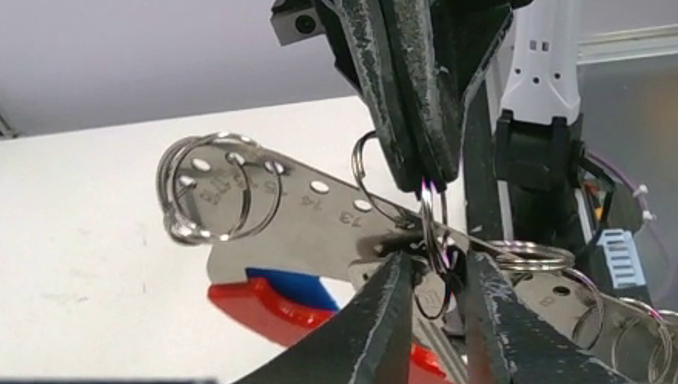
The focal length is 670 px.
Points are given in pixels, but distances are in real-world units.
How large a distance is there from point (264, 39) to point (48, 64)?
29.9 centimetres

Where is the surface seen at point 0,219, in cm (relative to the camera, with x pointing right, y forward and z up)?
(-39.9, 87.4, -3.3)

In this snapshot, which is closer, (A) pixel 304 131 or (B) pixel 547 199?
(B) pixel 547 199

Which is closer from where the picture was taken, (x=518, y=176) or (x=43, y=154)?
(x=518, y=176)

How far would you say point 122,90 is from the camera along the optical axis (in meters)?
0.985

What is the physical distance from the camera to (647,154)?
69.7 cm

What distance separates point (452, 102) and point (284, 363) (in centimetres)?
7.0

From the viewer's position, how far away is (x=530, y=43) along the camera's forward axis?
0.535 m

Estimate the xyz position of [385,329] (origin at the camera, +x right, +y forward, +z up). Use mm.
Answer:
(7, 101, -21)

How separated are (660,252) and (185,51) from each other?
2.124ft

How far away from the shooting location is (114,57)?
37.34 inches

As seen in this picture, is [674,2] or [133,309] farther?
[674,2]

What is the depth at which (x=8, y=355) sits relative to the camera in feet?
2.368

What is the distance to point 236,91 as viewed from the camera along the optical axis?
0.967 meters

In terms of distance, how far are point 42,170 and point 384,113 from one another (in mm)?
889

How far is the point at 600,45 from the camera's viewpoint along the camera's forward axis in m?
0.834

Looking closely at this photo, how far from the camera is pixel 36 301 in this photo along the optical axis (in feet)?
2.510
